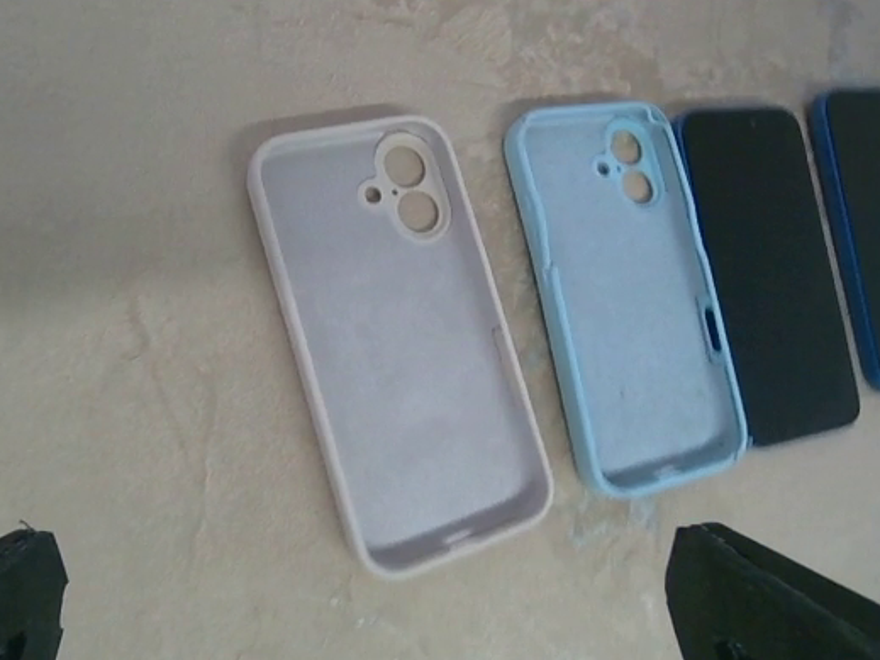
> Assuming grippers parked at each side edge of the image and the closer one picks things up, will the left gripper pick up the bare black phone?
No.
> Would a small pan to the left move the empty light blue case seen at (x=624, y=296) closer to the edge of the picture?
Yes.
